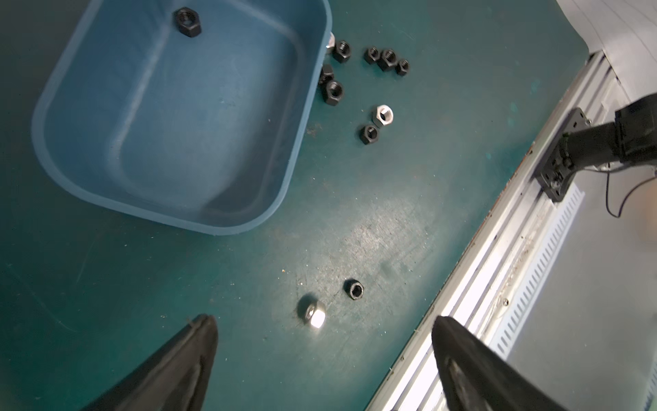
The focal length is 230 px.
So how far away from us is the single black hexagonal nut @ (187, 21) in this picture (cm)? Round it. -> 23
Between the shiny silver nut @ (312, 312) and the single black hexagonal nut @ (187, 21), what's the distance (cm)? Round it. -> 31
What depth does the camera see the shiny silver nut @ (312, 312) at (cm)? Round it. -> 24
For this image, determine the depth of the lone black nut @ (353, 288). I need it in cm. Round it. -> 26
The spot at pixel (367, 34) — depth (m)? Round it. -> 0.31
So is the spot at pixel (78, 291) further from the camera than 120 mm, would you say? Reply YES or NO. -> YES
